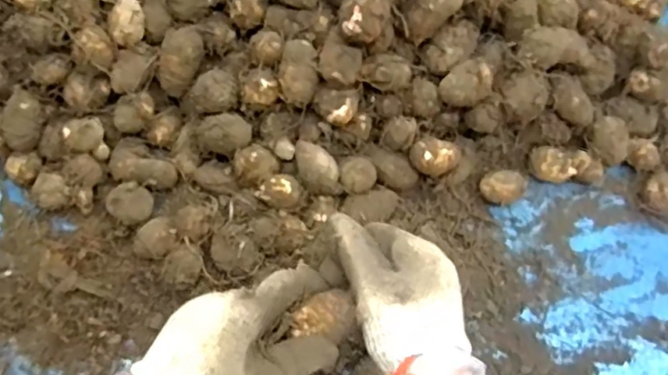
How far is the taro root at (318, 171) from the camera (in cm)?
56.7
